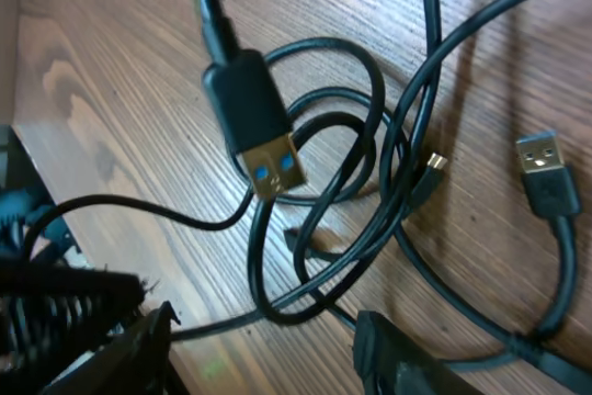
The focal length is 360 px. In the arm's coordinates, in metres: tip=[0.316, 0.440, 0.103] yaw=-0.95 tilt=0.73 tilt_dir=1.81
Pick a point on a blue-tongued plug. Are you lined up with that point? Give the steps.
Blue-tongued plug: at (262, 125)
Spot straight below the gripper: (408, 237)
Gap right in the picture ≈ 0.011 m, ignoring height (the point only appears left of the landing spot because of the viewpoint)
Gap up in the picture ≈ 0.053 m
Picture right, in the arm's axes = (cos(yaw), sin(yaw)) = (cos(-0.95), sin(-0.95)) = (0.582, -0.813)
Picture up, in the arm's axes = (-sin(yaw), cos(yaw)) = (0.813, 0.582)
Move = gap right × picture right + gap up × picture up = 0.011 × (0.582, -0.813) + 0.053 × (0.813, 0.582) = (0.049, 0.022) m
Target = tip + move = (0.316, 0.440) + (0.049, 0.022) = (0.365, 0.462) m
Distance to move = √(0.049² + 0.022²) = 0.054 m
Lined up (within 0.02 m)? 0.054 ≥ 0.02, so no
